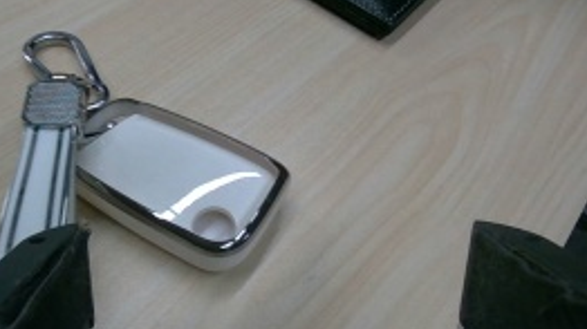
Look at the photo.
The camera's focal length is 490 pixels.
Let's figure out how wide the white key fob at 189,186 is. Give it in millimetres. 40 millimetres
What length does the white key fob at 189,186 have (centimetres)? 5.9 centimetres
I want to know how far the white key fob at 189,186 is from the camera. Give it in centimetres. 14.5 centimetres
